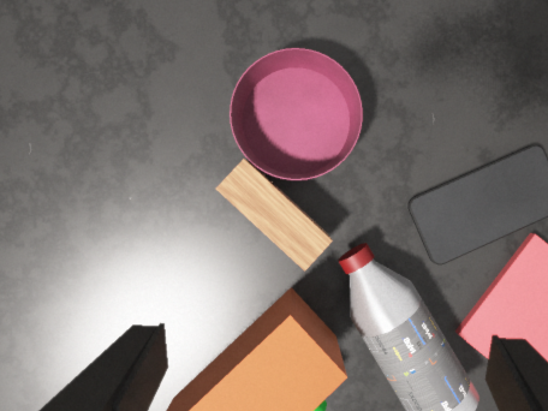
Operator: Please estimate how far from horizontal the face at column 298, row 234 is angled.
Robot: 0 degrees
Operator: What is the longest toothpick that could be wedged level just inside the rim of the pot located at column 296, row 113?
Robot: 11.2 cm
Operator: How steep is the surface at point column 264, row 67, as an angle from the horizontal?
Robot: 83 degrees
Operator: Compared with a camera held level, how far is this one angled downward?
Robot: 86 degrees
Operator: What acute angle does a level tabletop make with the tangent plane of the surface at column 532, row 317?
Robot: 0 degrees
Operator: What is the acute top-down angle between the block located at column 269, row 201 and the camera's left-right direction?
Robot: 43 degrees
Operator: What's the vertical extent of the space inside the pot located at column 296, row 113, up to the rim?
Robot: 4.5 cm
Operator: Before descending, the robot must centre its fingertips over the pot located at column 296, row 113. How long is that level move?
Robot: 10.3 cm
